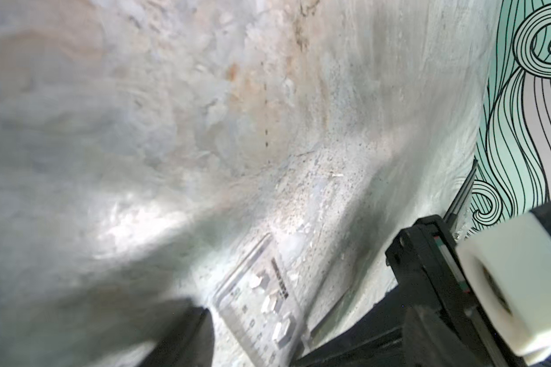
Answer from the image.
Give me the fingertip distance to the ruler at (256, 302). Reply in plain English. The ruler at (256, 302) is 3.4 cm away.
